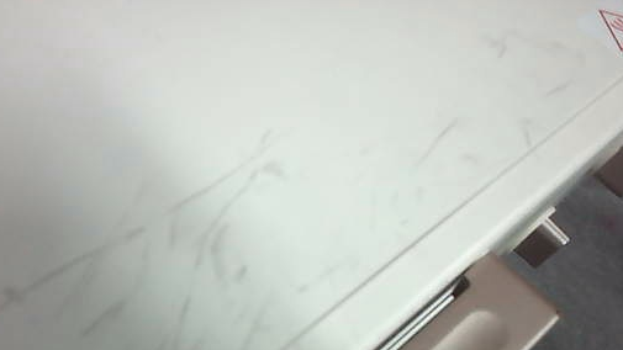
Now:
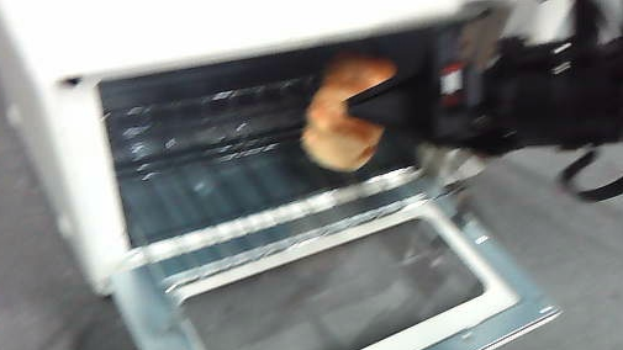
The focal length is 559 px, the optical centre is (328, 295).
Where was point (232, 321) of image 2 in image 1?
out of view
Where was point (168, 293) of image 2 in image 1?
out of view
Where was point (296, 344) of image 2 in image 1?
out of view
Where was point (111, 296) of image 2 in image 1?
out of view
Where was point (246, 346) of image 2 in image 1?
out of view
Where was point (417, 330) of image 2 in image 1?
out of view
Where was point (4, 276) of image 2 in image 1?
out of view
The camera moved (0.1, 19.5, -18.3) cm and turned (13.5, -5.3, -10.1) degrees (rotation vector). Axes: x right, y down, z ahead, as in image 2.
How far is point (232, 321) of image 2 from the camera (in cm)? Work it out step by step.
In image 1: out of view, so can't triangulate
Estimated depth ≈ 42.1 cm
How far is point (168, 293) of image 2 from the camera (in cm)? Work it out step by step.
In image 1: out of view, so can't triangulate
Estimated depth ≈ 38.0 cm
